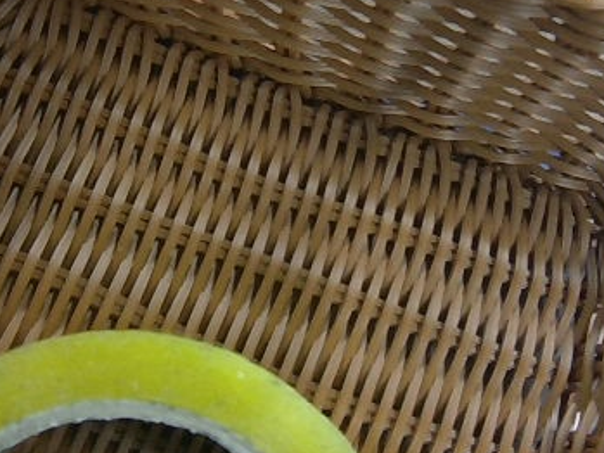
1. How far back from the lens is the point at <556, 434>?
Looks like 20.8 cm.
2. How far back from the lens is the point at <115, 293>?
Looks like 20.2 cm.
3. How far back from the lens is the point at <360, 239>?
Looks like 21.2 cm.
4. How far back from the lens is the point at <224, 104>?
Looks like 21.3 cm.
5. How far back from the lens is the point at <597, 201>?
Looks like 21.8 cm.
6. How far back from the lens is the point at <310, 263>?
Looks like 21.2 cm.
